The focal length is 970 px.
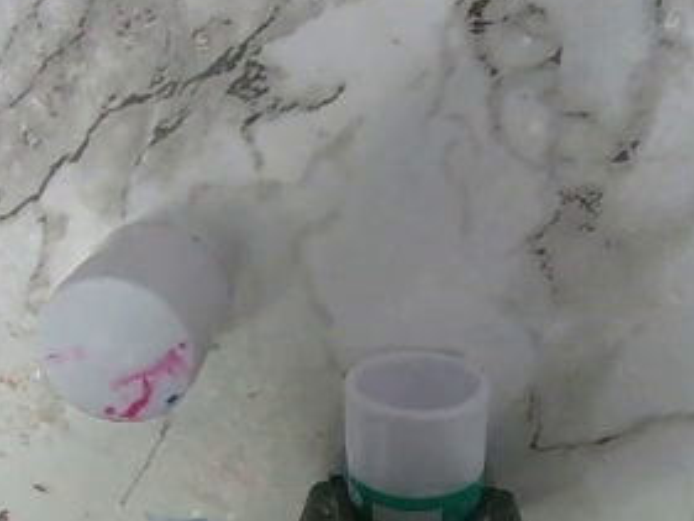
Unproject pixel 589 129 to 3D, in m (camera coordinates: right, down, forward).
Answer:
(0.032, -0.017, 0.127)

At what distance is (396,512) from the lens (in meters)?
0.130

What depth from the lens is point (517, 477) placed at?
147 millimetres

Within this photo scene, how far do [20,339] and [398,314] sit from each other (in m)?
0.055

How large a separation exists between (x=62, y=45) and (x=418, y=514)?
2.98 inches

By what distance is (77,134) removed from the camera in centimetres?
13.5

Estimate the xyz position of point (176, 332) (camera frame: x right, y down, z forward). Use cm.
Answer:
(-2.0, 0.9, 12.0)

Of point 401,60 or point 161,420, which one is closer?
point 401,60

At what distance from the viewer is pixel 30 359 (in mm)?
147

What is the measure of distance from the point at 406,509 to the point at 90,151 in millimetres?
63

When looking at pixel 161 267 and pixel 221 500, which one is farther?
pixel 221 500

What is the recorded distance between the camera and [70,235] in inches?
5.50

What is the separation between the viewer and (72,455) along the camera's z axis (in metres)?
0.152

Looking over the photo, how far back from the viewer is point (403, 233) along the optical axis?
0.135 m

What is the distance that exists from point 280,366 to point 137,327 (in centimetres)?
2.9

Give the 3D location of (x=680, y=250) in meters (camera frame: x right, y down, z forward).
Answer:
(0.046, -0.002, 0.132)

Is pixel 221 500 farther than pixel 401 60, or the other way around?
pixel 221 500

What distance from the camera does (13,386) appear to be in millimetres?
149

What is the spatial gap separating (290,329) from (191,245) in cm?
1.8

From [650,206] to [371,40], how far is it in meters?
0.043

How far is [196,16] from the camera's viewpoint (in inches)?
5.03
